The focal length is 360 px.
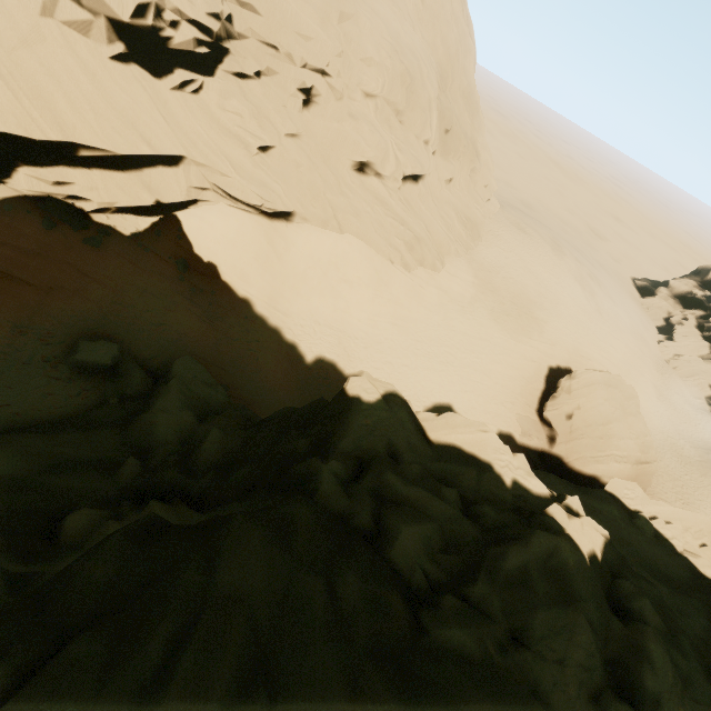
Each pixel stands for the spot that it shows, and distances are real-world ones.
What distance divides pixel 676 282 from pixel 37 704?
314 ft

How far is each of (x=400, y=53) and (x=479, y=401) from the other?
23697 mm

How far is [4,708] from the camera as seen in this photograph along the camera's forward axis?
8.57ft

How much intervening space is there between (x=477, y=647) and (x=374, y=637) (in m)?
1.91

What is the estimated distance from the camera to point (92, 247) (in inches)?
642

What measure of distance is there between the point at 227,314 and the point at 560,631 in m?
19.0

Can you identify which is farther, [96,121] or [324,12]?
[324,12]

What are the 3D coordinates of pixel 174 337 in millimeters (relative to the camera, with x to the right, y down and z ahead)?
(-8633, -877, 17000)

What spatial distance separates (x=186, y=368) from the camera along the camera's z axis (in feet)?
47.0

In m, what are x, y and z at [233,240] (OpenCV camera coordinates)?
(-7.15, -6.76, 20.89)

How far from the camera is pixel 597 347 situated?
1495 inches

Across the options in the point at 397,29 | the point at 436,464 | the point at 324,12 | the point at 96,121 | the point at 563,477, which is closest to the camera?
the point at 436,464

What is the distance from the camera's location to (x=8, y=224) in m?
13.9

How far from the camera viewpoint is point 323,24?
1880cm

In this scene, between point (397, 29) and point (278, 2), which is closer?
point (278, 2)

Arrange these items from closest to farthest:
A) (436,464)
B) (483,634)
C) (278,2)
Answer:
(483,634) < (436,464) < (278,2)

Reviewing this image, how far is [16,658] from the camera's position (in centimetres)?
296

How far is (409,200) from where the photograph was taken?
93.1 ft

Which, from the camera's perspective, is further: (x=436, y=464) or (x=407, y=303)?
(x=407, y=303)

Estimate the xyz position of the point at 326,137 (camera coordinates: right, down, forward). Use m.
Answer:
(-1.85, -13.69, 22.30)

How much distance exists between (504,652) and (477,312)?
27879mm

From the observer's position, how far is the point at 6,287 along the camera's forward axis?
44.5ft

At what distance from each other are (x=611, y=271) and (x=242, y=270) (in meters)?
83.0
